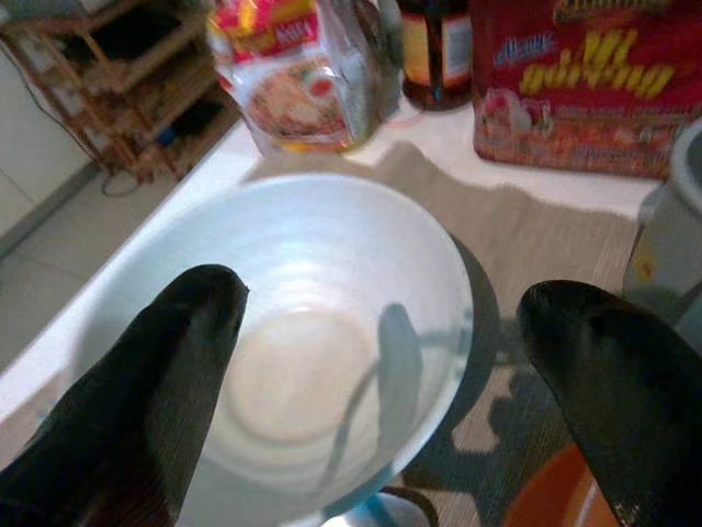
Operator: Report the depth value at the surface at <264, 52>. Tell me briefly.
Robot: I'd estimate 11.4 inches.
Operator: The surface at <210, 407>: less than 7 inches from camera? (Y/N)
Robot: Y.
Operator: What's the z-distance of the white bowl at <295, 276> from the camera? Tell me briefly.
Robot: Approximately 9.2 inches.
